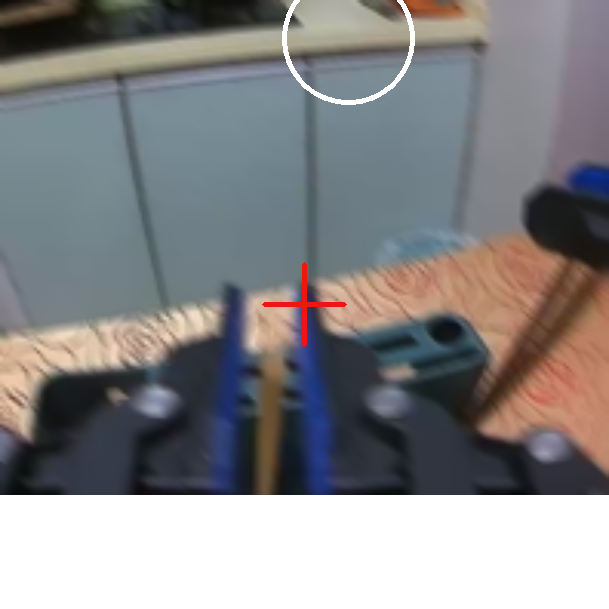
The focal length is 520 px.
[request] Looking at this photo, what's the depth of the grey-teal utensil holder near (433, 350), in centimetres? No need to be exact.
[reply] The distance from the camera to the grey-teal utensil holder near (433, 350) is 24 centimetres.
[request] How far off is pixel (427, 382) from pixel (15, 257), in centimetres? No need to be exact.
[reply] A string stretched from pixel (15, 257) to pixel (427, 382) would measure 111 centimetres.
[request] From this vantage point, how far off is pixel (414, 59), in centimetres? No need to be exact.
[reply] From the lens, pixel (414, 59) is about 100 centimetres away.
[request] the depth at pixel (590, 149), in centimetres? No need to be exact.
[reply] The picture puts pixel (590, 149) at a depth of 89 centimetres.
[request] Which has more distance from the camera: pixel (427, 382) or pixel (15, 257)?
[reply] Comparing pixel (427, 382) and pixel (15, 257), the more distant object is pixel (15, 257).
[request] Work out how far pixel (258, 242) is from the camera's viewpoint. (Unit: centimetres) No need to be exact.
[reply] Pixel (258, 242) lies at roughly 119 centimetres from the camera.
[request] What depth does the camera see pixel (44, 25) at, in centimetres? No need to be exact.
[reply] The depth of pixel (44, 25) is 105 centimetres.
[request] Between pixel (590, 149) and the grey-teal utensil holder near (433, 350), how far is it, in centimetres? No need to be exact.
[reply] Straight-line distance, the grey-teal utensil holder near (433, 350) to pixel (590, 149): 86 centimetres.
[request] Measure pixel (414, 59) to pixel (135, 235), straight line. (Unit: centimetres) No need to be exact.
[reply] The Euclidean distance from pixel (414, 59) to pixel (135, 235) measures 71 centimetres.
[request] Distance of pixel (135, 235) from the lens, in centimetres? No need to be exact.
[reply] Pixel (135, 235) has a depth from the camera of 111 centimetres.
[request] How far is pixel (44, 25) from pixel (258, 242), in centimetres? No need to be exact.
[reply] From pixel (44, 25) to pixel (258, 242) it is 74 centimetres.
